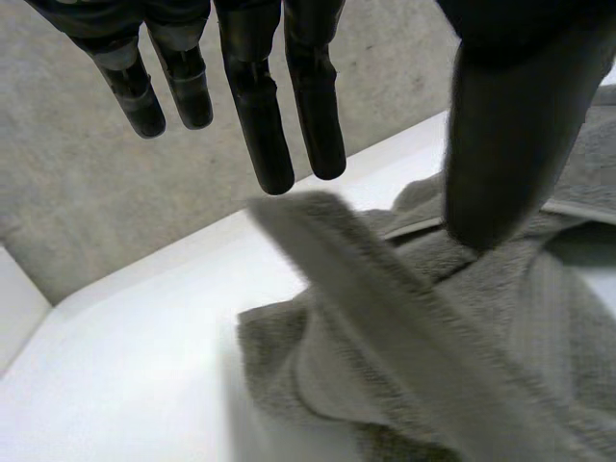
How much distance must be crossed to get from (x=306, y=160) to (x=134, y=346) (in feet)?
1.50

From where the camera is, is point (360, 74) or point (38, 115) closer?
point (38, 115)

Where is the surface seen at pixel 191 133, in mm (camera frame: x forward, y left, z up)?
(642, 201, 172)

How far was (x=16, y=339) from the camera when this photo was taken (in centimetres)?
51.7

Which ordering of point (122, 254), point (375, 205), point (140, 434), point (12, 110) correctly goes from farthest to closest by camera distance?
point (122, 254) → point (12, 110) → point (375, 205) → point (140, 434)

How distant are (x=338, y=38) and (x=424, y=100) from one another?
21.2cm

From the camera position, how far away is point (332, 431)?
196 mm

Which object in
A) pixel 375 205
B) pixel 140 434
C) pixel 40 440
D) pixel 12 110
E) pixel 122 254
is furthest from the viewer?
pixel 122 254

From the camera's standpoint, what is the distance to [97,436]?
27.3 cm

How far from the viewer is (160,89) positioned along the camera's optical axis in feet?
2.00

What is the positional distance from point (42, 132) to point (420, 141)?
601 millimetres

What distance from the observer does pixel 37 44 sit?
1.801 feet

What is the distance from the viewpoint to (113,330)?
43.4cm

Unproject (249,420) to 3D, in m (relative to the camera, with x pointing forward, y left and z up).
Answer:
(0.227, 0.036, -0.113)

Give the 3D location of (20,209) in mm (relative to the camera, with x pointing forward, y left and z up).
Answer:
(603, 465, 40)

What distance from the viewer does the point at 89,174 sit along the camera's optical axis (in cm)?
61.7

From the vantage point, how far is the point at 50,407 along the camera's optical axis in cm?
34.0

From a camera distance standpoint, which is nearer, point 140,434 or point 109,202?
point 140,434

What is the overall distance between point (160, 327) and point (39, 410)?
122 millimetres

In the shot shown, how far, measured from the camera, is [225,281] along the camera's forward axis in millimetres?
425

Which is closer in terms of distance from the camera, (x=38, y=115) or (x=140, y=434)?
(x=140, y=434)

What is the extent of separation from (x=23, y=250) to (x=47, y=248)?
35mm

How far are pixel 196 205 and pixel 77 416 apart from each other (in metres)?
0.42
